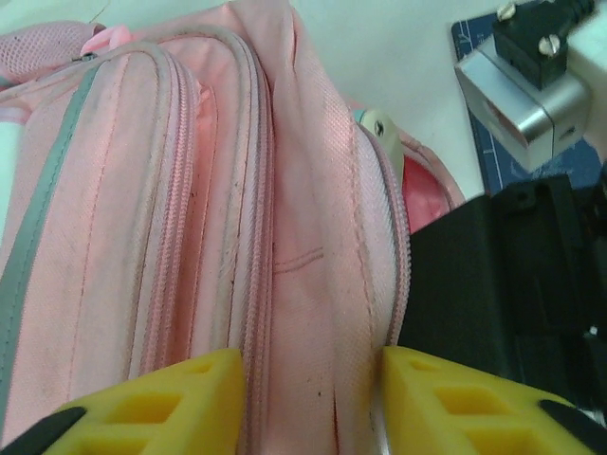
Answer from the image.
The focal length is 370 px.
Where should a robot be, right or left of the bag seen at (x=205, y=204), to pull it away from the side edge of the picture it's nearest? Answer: Right.
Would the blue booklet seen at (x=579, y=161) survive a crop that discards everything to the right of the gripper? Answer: No.
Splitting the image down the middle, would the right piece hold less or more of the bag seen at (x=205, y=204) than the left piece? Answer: Less.
